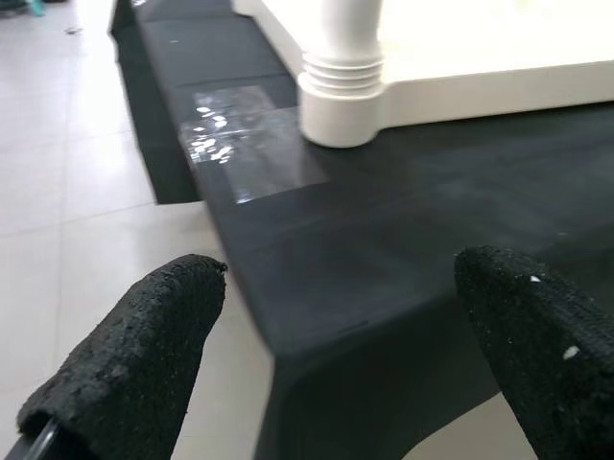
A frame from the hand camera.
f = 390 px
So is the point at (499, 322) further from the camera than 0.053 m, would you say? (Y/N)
Y

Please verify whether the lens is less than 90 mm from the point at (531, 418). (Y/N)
Y

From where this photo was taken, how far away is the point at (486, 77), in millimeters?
261 mm

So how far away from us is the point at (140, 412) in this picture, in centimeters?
6.1 cm

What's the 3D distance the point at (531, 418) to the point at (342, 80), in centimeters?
18.9 cm

